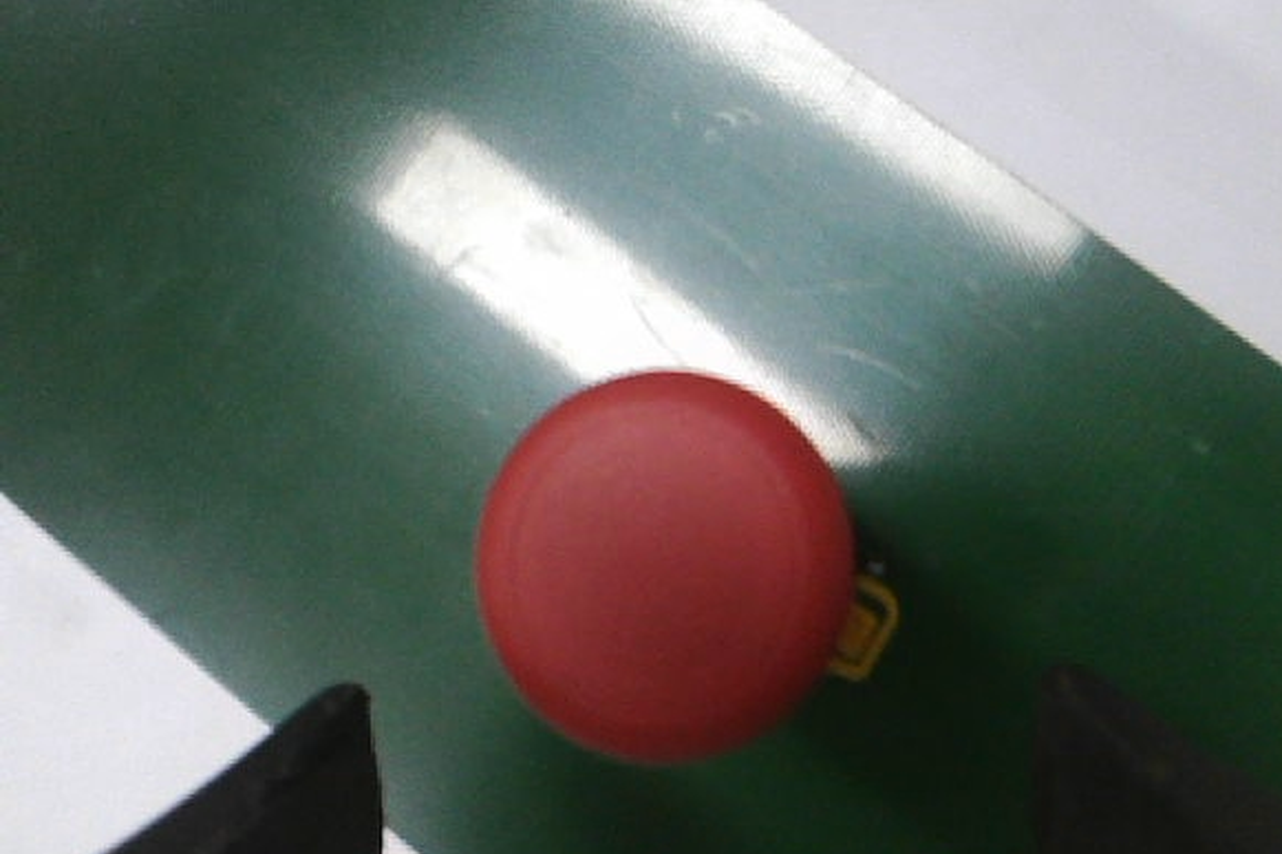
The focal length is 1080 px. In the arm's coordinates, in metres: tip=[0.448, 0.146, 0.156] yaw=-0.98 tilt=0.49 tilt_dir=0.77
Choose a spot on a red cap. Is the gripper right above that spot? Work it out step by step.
Red cap: at (663, 561)
Where the gripper would land: (727, 762)
Offset right in the image ~ -0.005 m
Offset up in the image ~ 0.021 m
Image right, in the arm's axes = (cos(yaw), sin(yaw)) = (cos(-0.98), sin(-0.98)) = (0.557, -0.830)
Image up, in the arm's axes = (-sin(yaw), cos(yaw)) = (0.830, 0.557)
Move = offset right * image right + offset up * image up = -0.005 * (0.557, -0.830) + 0.021 * (0.830, 0.557) = (0.015, 0.016) m
Target = tip + move = (0.448, 0.146) + (0.015, 0.016) = (0.463, 0.162) m
Distance to move = sqrt(0.015**2 + 0.016**2) = 0.022 m
Lined up (within 0.02 m)? 0.022 >= 0.02, so no
